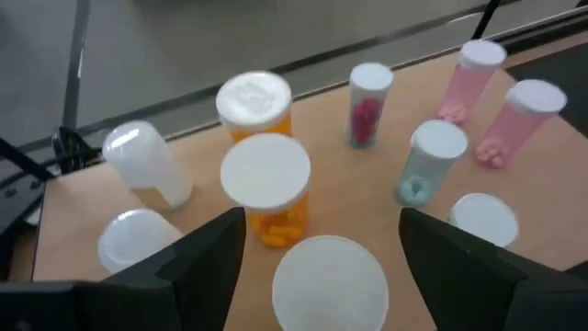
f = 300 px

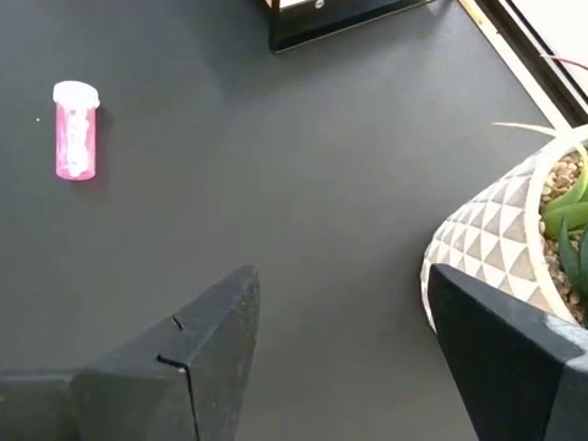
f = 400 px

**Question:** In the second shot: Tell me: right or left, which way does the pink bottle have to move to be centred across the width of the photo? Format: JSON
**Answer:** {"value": "right"}

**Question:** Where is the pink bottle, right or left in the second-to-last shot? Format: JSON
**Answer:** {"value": "right"}

